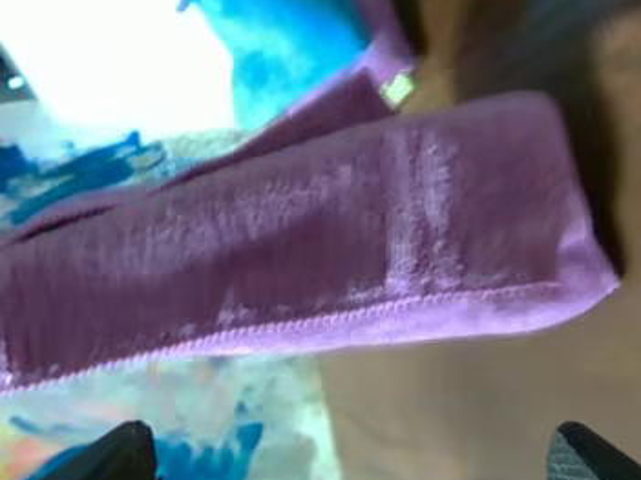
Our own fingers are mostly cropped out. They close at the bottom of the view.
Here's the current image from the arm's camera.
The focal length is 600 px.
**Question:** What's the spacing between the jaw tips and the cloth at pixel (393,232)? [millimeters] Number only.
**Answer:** 96

